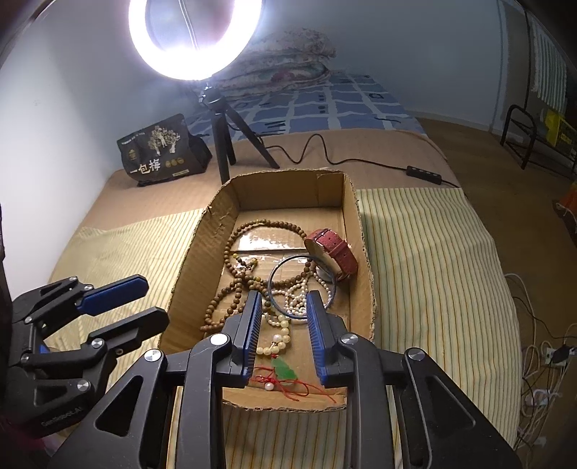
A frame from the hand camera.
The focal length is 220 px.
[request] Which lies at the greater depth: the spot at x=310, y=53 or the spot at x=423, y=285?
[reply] the spot at x=310, y=53
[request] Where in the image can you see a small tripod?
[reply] x=220, y=133
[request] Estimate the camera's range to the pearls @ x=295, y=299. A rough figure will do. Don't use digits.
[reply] nine inches
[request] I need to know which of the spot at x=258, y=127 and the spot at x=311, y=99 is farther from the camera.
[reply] the spot at x=311, y=99
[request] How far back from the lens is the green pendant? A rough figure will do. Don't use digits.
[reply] seven inches
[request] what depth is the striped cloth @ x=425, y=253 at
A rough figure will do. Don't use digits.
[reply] nine inches
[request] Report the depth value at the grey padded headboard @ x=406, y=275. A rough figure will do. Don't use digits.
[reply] no grey padded headboard in view
